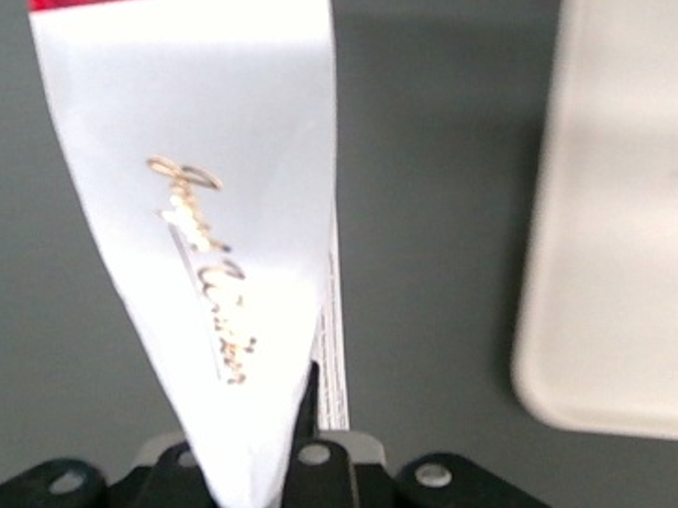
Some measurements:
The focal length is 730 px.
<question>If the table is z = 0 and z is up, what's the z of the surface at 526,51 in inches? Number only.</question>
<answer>0.0</answer>
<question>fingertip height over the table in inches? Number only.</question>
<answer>8.1</answer>
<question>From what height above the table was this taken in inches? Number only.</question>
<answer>14.0</answer>
